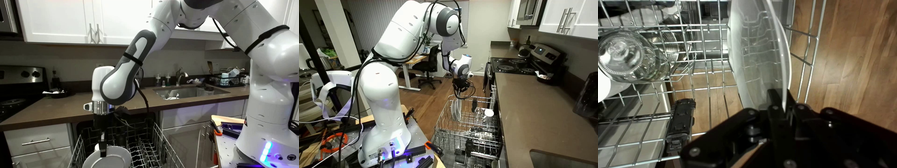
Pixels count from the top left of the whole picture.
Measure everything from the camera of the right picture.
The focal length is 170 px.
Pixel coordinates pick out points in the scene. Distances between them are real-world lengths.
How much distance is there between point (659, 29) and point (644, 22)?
52 mm

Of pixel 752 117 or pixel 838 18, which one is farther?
pixel 838 18

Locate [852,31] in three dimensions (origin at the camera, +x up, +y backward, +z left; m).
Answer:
(0.346, -1.122, -0.681)

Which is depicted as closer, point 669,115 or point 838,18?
point 669,115

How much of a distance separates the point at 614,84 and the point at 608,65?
0.092 meters

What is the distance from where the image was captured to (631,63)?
247 millimetres

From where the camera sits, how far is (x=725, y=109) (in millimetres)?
1189

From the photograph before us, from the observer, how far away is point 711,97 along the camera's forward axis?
1.138 meters

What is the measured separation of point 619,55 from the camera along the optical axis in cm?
24.4

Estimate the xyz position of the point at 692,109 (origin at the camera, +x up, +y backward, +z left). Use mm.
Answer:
(-62, -417, 136)

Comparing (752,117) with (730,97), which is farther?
(730,97)

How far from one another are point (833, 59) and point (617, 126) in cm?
121.4

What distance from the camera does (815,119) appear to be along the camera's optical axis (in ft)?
0.346

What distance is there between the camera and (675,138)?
32.6cm

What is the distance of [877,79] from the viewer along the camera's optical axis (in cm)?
132.3

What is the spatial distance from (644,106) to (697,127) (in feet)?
2.076

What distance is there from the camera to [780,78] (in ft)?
0.509
